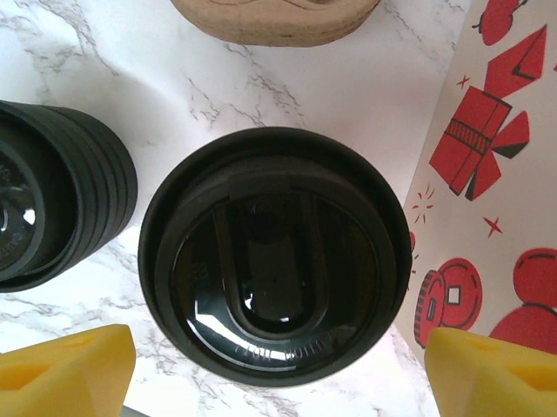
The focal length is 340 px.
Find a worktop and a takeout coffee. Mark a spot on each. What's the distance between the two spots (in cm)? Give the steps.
Worktop: pixel (104, 78), depth ≈ 19.9 cm
Takeout coffee: pixel (274, 252), depth ≈ 9.4 cm
Offset in the image plane ≈ 13.4 cm
Depth offset = 19.9 − 9.4 = 10.5 cm
Distance = √(offset in the image plane² + depth offset²) = √(13.4² + 10.5²) = 17.0 cm
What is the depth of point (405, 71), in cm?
20.2
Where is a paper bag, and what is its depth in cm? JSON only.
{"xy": [513, 174], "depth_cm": 13.5}
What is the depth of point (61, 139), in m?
0.151
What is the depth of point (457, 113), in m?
0.187
